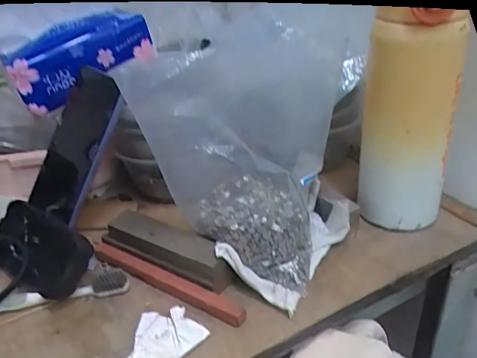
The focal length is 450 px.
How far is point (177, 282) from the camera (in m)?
0.348
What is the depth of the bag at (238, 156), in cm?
37.7
